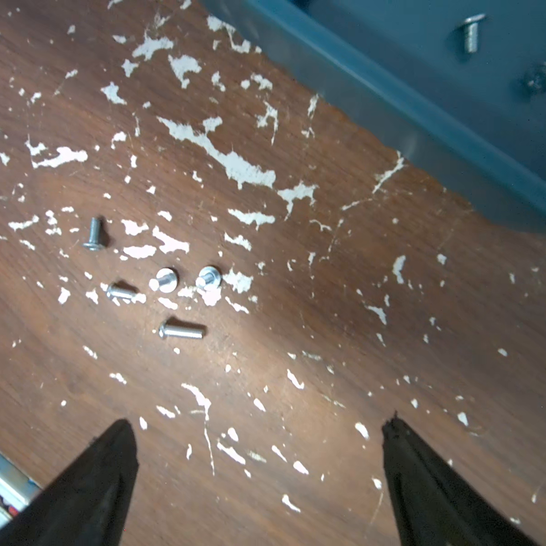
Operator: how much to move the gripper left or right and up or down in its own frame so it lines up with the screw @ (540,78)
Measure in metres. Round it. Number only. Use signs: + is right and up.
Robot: (0.12, 0.10)
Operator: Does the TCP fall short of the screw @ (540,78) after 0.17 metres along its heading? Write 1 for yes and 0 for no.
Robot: 0
